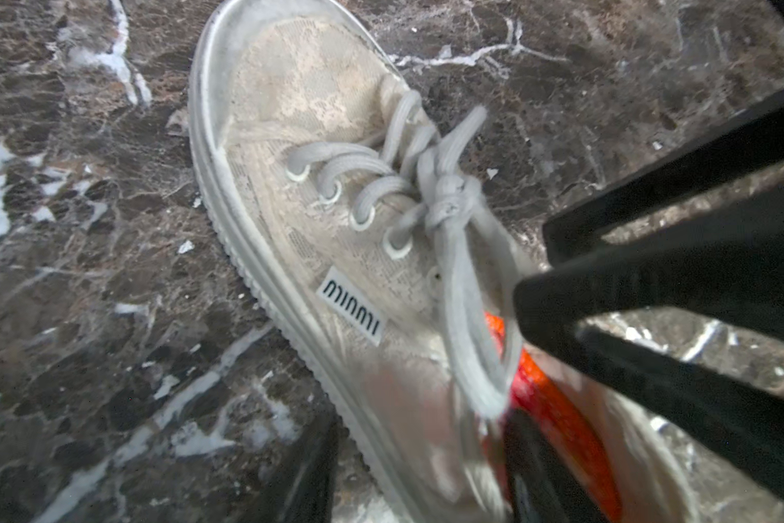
- Quick check: fingertips to the shoe at (336, 279), along the approach axis, how far (centimeters)? Return JSON.
- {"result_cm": 2.9}
- Looking at the wrist camera feed, what's the up/down separation between the shoe at (336, 279) and the gripper's pointing line (centimeters)? Return JSON. Count up as positive.
- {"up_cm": 2.5}
- Relative to my gripper, is the shoe at (336, 279) on the left or the right? Return JSON.
- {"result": "left"}
